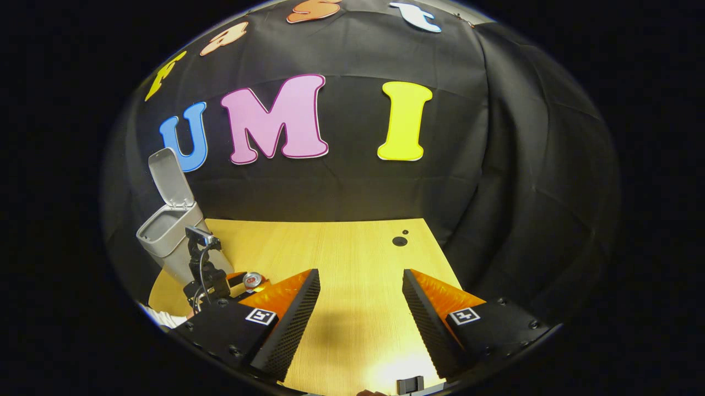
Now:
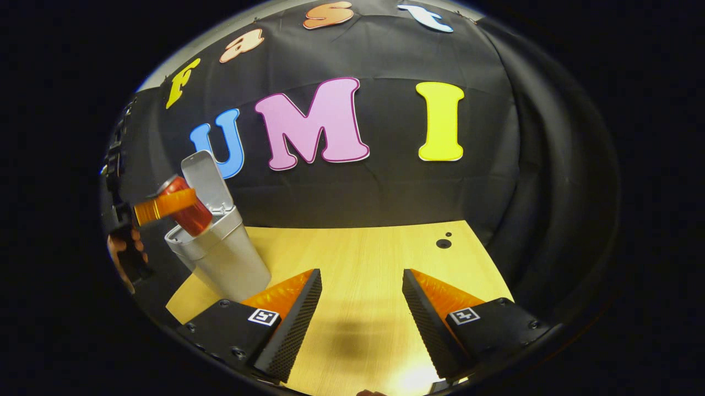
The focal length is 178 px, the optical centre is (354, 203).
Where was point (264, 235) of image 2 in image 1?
[226, 228]
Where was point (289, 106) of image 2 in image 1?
[254, 101]
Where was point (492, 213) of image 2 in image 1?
[450, 213]
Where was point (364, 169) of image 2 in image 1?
[323, 165]
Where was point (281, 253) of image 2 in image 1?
[242, 247]
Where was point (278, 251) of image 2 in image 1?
[239, 245]
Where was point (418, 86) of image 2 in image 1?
[385, 85]
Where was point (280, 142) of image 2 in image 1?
[242, 137]
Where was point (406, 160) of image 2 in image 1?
[364, 159]
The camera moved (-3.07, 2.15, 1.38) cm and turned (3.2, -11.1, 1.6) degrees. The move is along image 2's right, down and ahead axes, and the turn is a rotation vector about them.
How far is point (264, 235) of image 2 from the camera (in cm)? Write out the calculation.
Match in image 1: (226, 228)
Lens distortion: too large to triangulate
Estimated depth ≈ 73.8 cm
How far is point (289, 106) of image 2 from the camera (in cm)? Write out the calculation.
Match in image 1: (254, 101)
Lens distortion: too large to triangulate
Estimated depth ≈ 47.4 cm
